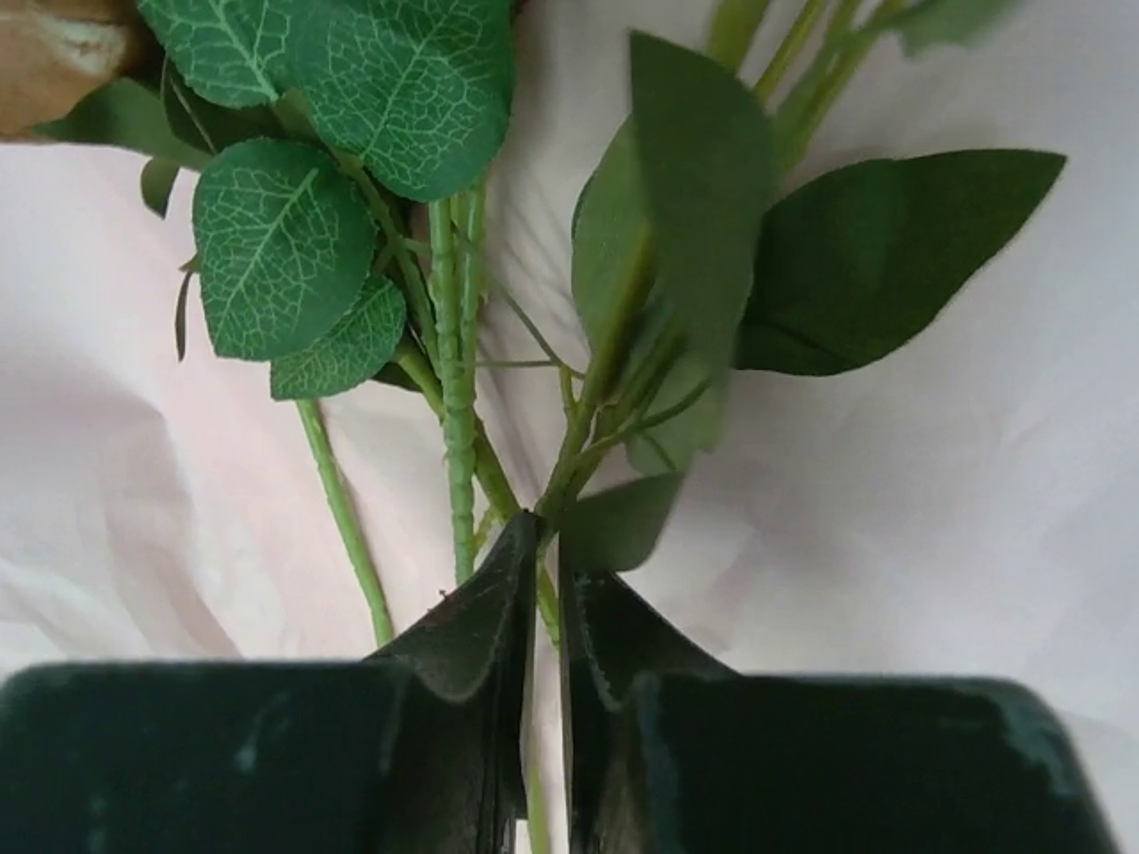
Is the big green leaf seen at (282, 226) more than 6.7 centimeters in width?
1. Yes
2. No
2
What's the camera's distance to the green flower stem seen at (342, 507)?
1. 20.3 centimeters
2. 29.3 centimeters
1
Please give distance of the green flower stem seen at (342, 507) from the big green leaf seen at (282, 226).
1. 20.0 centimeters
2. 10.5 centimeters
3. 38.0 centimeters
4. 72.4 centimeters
2
